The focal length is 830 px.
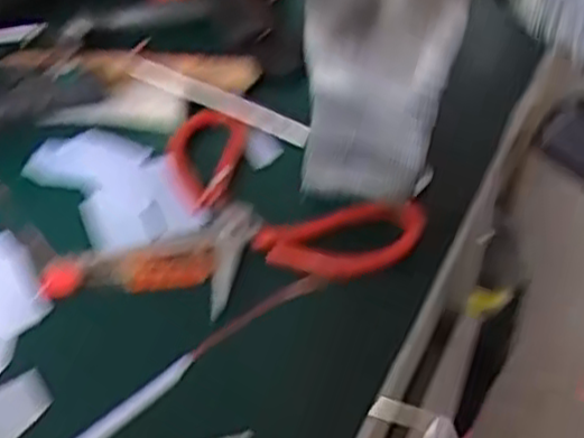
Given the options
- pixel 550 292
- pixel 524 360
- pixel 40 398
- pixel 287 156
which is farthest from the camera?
pixel 524 360

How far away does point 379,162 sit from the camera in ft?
1.419

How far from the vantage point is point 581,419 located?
1.353m

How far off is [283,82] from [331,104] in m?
0.113

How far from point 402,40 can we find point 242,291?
15.3 cm

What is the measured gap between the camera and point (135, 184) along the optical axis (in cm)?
48.6

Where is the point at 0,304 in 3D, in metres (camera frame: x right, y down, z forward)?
(-0.151, 0.044, 0.428)

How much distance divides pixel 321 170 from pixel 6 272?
0.178m

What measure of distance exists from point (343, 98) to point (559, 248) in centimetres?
73.4

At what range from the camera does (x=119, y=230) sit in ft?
1.543

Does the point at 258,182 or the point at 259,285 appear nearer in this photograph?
the point at 259,285

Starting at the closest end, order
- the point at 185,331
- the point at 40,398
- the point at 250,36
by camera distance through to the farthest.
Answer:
the point at 40,398, the point at 185,331, the point at 250,36

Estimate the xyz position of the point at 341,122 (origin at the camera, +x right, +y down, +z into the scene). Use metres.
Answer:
(0.026, -0.050, 0.433)

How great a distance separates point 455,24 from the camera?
0.391 m

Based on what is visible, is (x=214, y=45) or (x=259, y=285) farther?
(x=214, y=45)

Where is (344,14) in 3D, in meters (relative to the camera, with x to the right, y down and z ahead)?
(0.026, -0.101, 0.410)

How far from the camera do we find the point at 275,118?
1.650 feet

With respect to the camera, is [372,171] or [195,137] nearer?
[372,171]

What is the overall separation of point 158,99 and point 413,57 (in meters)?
0.179

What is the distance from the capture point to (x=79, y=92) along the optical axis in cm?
49.2

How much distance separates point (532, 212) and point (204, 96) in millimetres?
611

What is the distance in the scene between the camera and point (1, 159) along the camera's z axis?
48.2cm

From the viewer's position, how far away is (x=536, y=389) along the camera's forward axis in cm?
133.7
